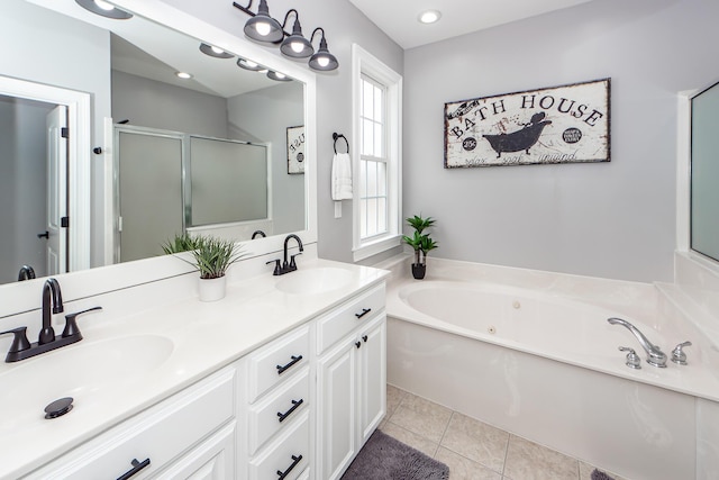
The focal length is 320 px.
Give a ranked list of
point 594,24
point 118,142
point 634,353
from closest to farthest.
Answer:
point 118,142 < point 634,353 < point 594,24

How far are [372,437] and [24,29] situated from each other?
2.15m

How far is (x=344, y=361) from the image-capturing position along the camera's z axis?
4.57 ft

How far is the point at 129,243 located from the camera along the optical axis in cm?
116

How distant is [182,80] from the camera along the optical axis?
1.33 m

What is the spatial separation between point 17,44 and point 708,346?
2821 millimetres

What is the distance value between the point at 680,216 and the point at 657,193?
19 cm

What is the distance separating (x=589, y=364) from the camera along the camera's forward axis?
5.07 ft

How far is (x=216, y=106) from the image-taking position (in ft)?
4.80

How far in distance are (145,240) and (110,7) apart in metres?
0.80

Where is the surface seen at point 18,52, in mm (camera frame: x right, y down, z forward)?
(-947, -521, 886)

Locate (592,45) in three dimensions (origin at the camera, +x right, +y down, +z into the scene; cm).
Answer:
(161, -134, 220)

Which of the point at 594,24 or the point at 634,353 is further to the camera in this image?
the point at 594,24

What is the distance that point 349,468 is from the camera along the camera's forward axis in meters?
1.55

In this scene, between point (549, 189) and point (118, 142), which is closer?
point (118, 142)

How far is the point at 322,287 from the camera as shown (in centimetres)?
180

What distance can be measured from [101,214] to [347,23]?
1.94 metres

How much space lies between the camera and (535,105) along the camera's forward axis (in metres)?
2.38

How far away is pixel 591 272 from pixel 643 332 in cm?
55

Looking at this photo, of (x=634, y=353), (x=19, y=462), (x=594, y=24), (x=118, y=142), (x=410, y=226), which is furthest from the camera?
(x=410, y=226)

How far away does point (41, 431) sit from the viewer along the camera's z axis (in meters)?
0.59

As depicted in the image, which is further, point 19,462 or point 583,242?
point 583,242

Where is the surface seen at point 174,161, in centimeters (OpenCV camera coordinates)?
(-75, -32, 130)
